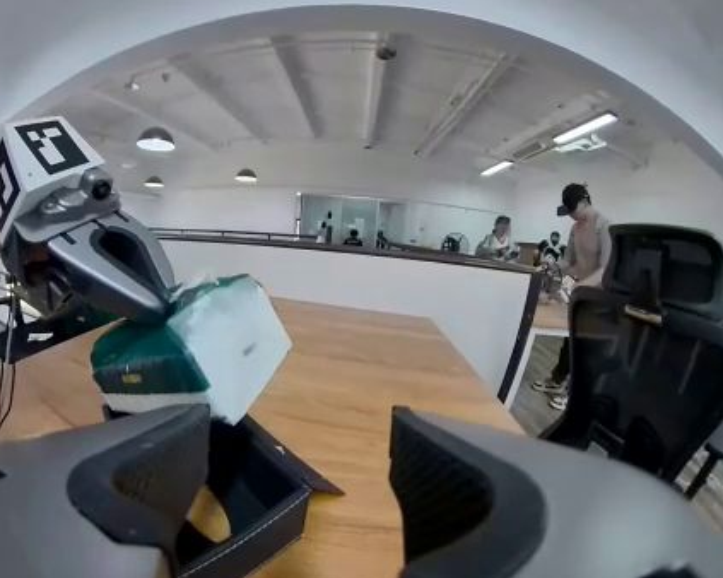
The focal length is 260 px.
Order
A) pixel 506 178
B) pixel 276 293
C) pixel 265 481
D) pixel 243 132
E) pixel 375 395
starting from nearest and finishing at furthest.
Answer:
pixel 265 481
pixel 375 395
pixel 276 293
pixel 243 132
pixel 506 178

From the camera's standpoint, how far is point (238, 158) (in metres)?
5.396

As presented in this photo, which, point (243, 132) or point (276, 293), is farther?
point (243, 132)

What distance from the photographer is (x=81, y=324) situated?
0.871 metres

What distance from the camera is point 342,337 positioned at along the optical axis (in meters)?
0.761

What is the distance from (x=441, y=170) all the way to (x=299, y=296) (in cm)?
616.3

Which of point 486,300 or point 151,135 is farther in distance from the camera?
point 151,135

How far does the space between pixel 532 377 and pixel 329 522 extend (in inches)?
119.08

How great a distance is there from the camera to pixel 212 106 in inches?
140.89

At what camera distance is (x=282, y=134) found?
513.6 cm

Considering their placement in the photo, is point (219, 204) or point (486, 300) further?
point (219, 204)

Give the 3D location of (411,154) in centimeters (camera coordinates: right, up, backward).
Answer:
(127.9, 317.8, -588.6)

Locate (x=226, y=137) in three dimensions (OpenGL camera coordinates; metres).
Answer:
(-2.950, 3.519, -4.847)

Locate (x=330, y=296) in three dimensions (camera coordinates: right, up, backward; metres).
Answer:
(-0.129, -0.033, -1.096)

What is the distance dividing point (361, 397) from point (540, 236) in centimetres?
642.4

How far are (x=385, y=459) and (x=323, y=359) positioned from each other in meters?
0.304

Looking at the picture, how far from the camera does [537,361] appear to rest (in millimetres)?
2926

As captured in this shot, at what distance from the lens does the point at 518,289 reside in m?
1.100

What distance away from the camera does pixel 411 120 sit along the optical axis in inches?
186.24

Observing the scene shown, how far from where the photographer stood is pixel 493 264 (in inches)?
42.87

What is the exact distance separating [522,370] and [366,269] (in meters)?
1.063

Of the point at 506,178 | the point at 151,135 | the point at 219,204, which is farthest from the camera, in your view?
the point at 506,178

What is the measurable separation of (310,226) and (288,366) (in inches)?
232.47
